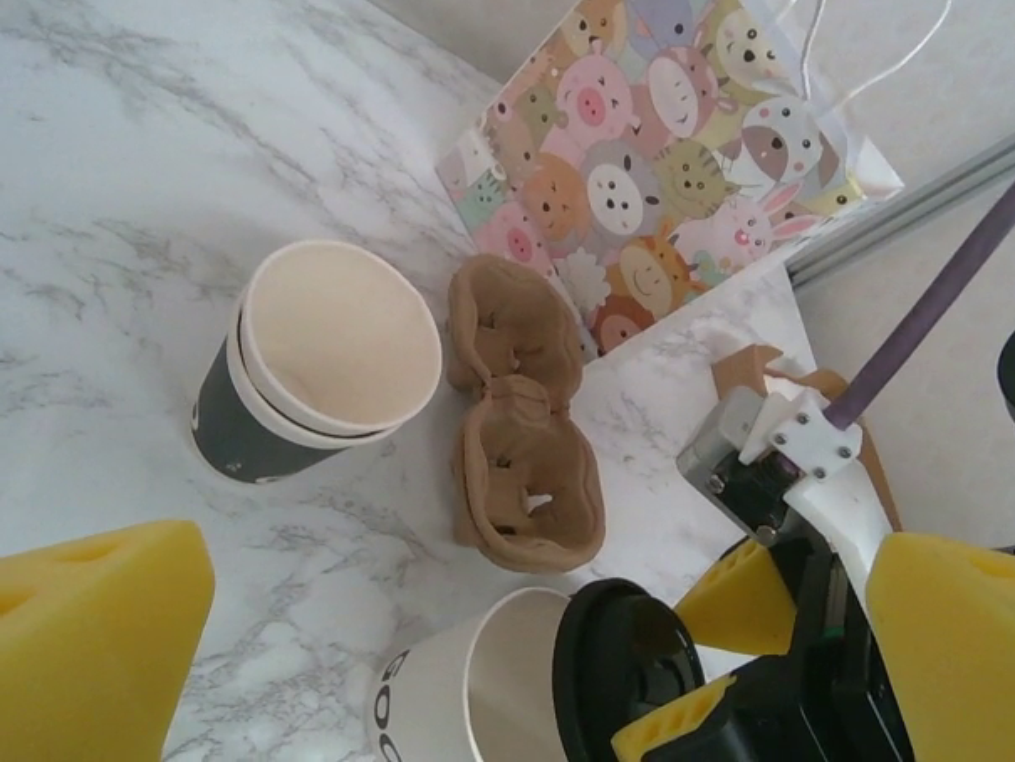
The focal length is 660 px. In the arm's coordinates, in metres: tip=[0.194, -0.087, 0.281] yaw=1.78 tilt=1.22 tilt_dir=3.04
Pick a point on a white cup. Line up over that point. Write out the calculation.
White cup: pixel (341, 338)
Where the gripper would land: (118, 705)
Error right in the picture ≈ 0.032 m
Error up in the picture ≈ 0.160 m
Picture right, in the arm's axes = (cos(yaw), sin(yaw)) = (cos(1.78), sin(1.78)) = (-0.208, 0.978)
Picture up, in the arm's axes = (-sin(yaw), cos(yaw)) = (-0.978, -0.208)
Move = error right × picture right + error up × picture up = 0.032 × (-0.208, 0.978) + 0.160 × (-0.978, -0.208) = (-0.163, -0.002) m
Goal = tip + move = (0.194, -0.087) + (-0.163, -0.002) = (0.031, -0.089) m
Distance to move = √((-0.163)² + (-0.002)²) = 0.163 m
Lined up to begin with (within 0.02 m)? 0.163 ≥ 0.02, so no
